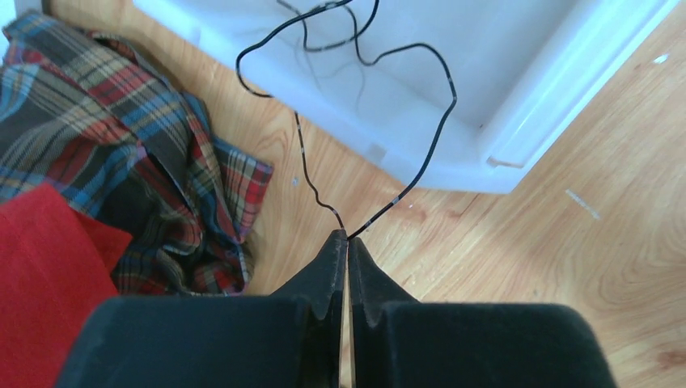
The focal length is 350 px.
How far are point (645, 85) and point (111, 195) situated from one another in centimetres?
32.3

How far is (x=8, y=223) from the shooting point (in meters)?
0.14

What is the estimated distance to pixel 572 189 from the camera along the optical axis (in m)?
0.18

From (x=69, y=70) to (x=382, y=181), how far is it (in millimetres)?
219

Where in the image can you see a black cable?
[395, 200]

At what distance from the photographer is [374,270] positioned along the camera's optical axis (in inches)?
3.97

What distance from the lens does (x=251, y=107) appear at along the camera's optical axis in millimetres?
241

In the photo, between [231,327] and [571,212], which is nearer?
[231,327]

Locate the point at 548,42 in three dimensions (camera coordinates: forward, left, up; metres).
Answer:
(0.145, -0.084, 0.065)

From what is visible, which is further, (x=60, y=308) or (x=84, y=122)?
(x=84, y=122)

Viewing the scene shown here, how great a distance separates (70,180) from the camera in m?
0.23

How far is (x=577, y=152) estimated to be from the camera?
17.0 cm

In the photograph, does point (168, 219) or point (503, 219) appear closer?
point (503, 219)

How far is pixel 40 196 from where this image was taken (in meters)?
0.15

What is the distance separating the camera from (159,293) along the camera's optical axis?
27.9cm

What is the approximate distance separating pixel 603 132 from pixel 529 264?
83mm

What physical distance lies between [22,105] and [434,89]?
27.5cm

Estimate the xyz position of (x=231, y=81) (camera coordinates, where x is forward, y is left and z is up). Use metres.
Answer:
(0.239, 0.081, 0.080)
